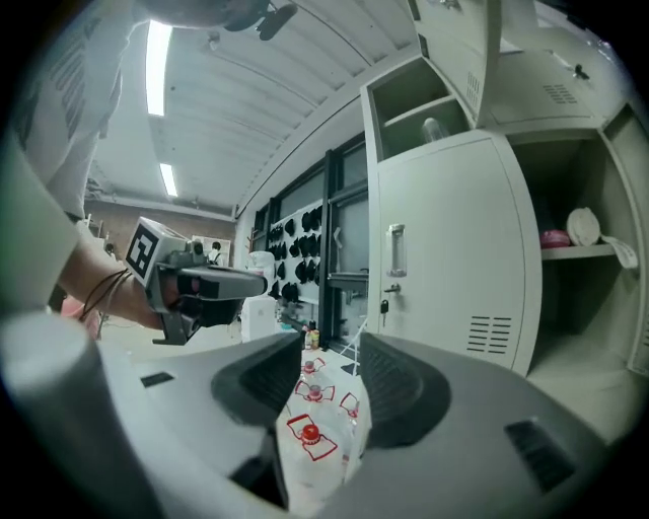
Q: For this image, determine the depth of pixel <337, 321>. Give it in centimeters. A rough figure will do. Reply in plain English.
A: Roughly 157 centimetres from the viewpoint.
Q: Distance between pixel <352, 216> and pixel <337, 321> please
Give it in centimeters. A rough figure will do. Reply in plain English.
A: It's about 110 centimetres.
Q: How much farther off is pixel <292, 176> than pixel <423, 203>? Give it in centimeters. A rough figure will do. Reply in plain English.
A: 197 centimetres, approximately.
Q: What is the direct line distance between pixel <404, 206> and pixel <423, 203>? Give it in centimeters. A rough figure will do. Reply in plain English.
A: Approximately 4 centimetres.
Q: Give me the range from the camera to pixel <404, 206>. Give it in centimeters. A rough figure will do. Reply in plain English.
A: Around 29 centimetres.
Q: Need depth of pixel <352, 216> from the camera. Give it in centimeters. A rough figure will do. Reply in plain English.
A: Around 143 centimetres.
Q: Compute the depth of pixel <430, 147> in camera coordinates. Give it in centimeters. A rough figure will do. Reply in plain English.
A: I'd say 25 centimetres.
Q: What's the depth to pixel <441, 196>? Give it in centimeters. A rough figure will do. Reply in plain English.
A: The depth is 24 centimetres.
